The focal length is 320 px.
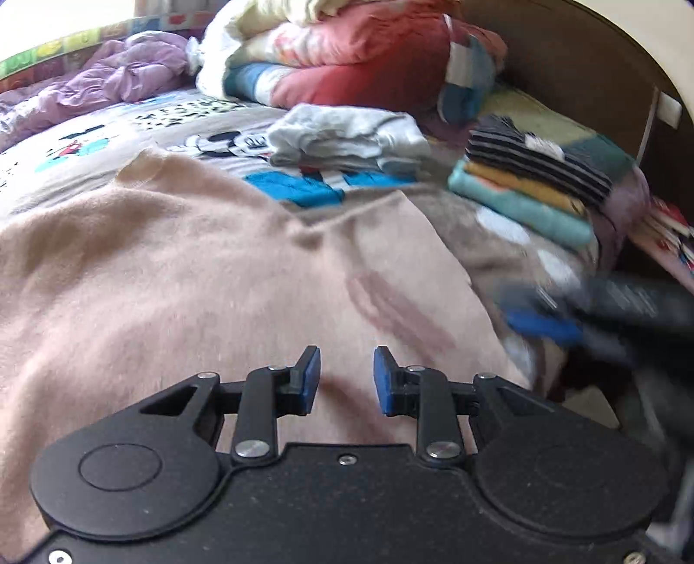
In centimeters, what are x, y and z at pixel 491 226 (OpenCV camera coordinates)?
(16.3, -6.1, 34.2)

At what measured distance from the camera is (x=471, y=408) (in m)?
0.088

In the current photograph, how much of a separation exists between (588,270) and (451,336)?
29.1 centimetres

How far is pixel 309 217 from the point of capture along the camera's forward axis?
12.00 inches

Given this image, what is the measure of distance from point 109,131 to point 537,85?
1149 millimetres

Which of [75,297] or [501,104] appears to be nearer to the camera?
[75,297]

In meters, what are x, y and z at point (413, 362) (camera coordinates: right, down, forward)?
(0.039, 0.049, 0.189)

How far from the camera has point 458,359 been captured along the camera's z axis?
19.1 centimetres

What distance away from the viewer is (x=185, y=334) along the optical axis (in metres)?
0.177

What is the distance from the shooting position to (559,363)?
0.218m

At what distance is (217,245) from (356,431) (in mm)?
176

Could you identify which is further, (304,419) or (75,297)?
(75,297)

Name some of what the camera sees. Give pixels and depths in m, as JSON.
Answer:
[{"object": "patterned bedspread", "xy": [129, 129], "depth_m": 0.561}]

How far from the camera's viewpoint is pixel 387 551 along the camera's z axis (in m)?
0.036

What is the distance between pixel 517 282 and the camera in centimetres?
26.6

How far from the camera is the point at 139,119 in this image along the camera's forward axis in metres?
0.644

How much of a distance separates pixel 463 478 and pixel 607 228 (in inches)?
22.65
